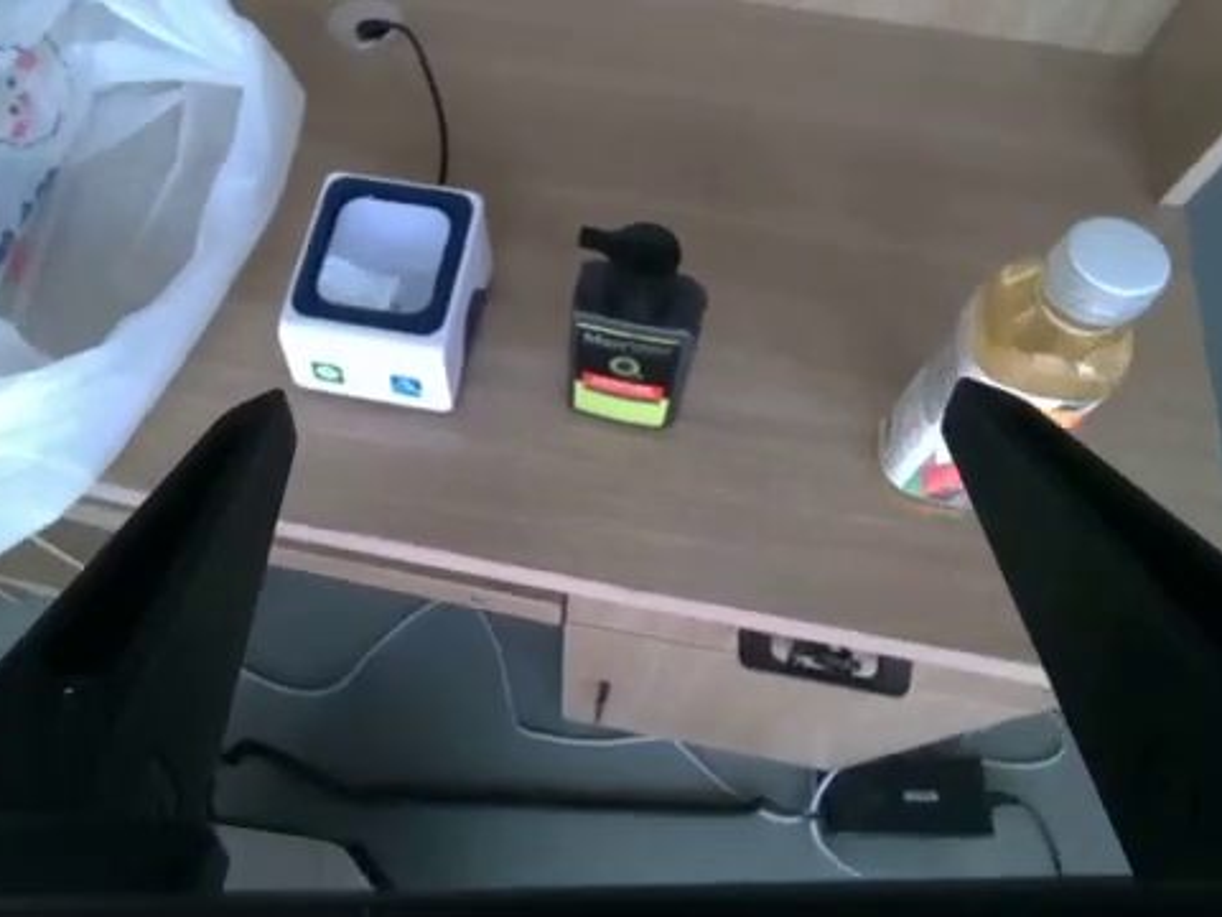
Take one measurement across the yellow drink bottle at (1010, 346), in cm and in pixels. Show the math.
Real size ≈ 6.8 cm
Edge pixels: (968, 304), (1083, 419)
Size in the image = sqrt((1083 - 968)^2 + (419 - 304)^2) = 163 px
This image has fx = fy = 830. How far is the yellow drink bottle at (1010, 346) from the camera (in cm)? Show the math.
Distance from the camera = focal length * real size / size in the image = 830 * 6.8 / 163 = 34.6 cm
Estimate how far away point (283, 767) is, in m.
1.017
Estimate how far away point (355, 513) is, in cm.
44.4
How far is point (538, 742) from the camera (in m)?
1.031
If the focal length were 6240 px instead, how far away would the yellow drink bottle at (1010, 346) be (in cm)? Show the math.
Distance from the camera = focal length * real size / size in the image = 6240 * 6.8 / 163 = 260.3 cm
